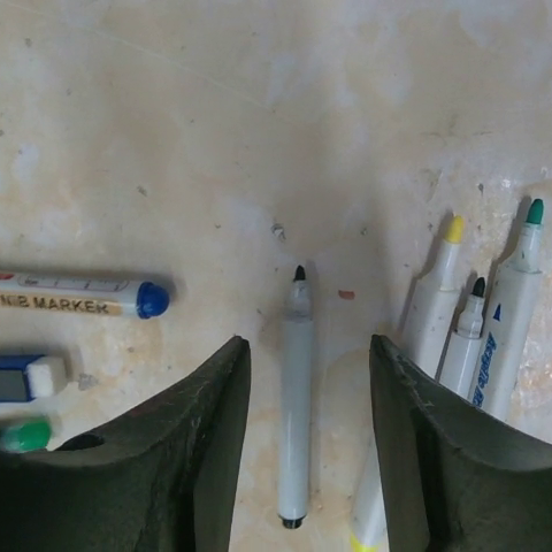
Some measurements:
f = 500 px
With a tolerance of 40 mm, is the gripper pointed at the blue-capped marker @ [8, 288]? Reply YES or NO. NO
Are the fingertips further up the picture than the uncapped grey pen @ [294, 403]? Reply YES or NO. YES.
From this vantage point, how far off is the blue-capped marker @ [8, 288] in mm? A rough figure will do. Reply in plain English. Approximately 151 mm.
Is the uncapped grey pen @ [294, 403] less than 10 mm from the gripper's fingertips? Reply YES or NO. NO
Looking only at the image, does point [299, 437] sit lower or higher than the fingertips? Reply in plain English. Point [299, 437] is lower in the image.
